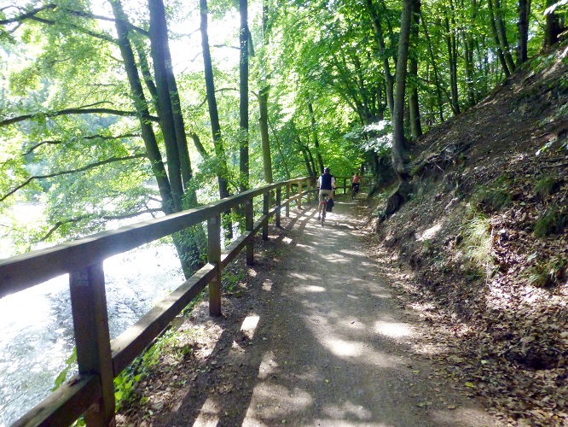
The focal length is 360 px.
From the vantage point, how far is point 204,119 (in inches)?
552

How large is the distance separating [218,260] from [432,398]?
2.48m

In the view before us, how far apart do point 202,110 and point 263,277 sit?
28.0ft

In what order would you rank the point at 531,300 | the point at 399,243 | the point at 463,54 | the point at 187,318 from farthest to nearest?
1. the point at 463,54
2. the point at 399,243
3. the point at 187,318
4. the point at 531,300

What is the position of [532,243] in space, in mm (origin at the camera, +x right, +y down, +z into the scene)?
(2893, 352, 4176)

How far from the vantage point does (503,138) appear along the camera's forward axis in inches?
278

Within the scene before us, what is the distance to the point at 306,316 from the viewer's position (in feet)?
14.7

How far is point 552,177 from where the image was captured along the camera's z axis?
4.55m

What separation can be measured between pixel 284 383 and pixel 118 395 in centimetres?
130

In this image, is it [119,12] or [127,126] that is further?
[127,126]

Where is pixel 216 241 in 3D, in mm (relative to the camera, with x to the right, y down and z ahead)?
(-759, 310, 4016)

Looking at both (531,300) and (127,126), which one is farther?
(127,126)

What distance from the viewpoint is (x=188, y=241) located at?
28.6 ft

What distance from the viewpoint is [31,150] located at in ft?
34.4

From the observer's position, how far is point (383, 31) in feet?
39.8

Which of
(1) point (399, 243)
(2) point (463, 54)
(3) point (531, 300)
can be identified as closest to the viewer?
(3) point (531, 300)

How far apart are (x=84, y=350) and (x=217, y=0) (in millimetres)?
13003

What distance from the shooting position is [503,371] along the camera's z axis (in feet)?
10.3

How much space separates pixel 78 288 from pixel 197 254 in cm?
730

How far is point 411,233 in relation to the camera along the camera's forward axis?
7.16m

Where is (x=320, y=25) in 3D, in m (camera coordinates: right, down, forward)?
(1.23, -6.37, 12.16)

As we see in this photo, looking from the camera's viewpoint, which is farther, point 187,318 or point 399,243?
point 399,243

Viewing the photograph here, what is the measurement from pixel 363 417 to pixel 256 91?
15.6m
